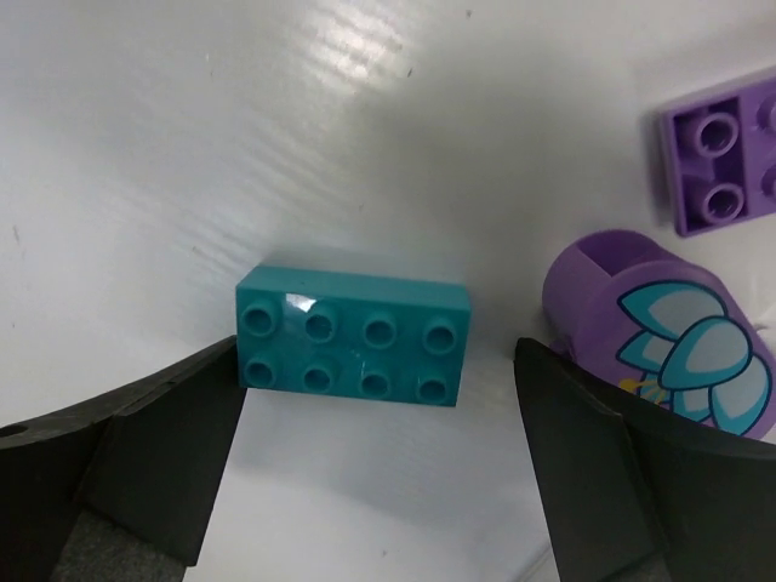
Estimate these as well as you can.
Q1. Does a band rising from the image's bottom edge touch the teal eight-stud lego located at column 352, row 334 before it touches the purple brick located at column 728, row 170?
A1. yes

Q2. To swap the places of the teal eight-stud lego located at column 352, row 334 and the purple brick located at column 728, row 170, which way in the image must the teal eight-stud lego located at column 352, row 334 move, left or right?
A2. right

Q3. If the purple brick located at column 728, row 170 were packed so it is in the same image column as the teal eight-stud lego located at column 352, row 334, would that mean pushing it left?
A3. yes

